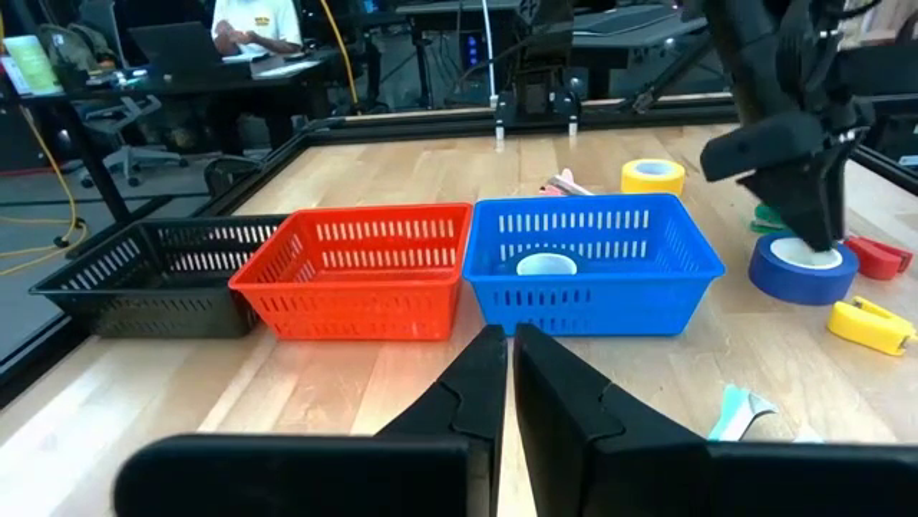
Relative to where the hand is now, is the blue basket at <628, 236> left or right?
The answer is right.

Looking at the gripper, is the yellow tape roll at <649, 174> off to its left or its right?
Hmm, right.

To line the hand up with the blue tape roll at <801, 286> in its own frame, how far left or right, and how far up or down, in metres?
It's 0.224 metres to the right and 0.069 metres down.

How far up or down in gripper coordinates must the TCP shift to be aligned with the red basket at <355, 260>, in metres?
The up/down move of the end effector in its own frame that lines it up with the red basket at <355, 260> is 0.080 metres down.

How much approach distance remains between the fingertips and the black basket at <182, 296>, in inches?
About 7.4 inches.

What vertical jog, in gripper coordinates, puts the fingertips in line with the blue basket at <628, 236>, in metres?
The up/down move of the end effector in its own frame that lines it up with the blue basket at <628, 236> is 0.051 metres down.

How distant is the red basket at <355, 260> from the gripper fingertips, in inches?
Around 12.3 inches to the red basket at <355, 260>.

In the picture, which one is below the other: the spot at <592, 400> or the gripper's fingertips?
In the picture, the spot at <592, 400> is below the gripper's fingertips.

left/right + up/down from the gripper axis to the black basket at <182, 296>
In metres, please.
The sideways and vertical offset from the gripper's axis to the black basket at <182, 296> is 0.201 metres to the left and 0.072 metres down.

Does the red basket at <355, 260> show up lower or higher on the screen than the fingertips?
The red basket at <355, 260> is higher in the image.

